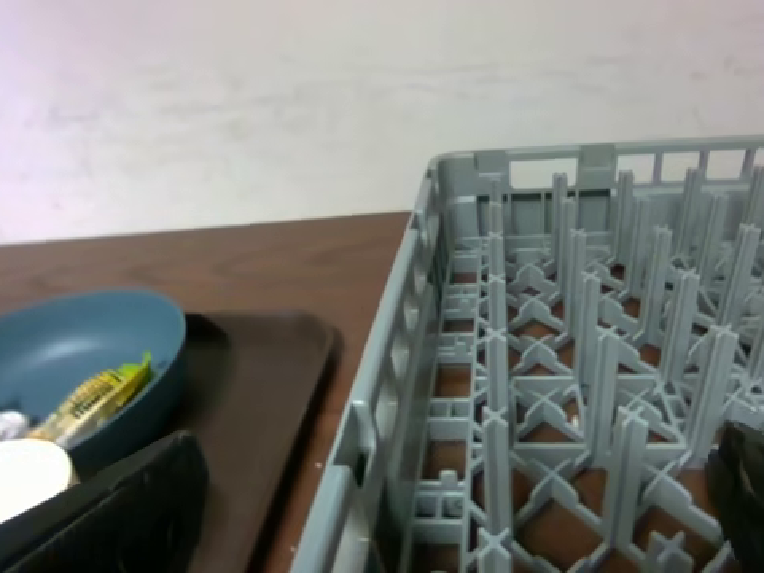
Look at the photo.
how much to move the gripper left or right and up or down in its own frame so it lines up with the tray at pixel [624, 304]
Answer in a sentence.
Move 0.136 m right and 0.111 m down.
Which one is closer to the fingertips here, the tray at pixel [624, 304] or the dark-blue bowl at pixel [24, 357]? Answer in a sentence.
The tray — that one's closer.
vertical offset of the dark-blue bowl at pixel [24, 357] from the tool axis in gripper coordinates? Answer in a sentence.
Go 0.139 m down.
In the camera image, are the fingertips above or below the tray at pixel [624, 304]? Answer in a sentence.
The fingertips appear below the tray at pixel [624, 304] in the camera image.
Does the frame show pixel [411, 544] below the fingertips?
Yes.
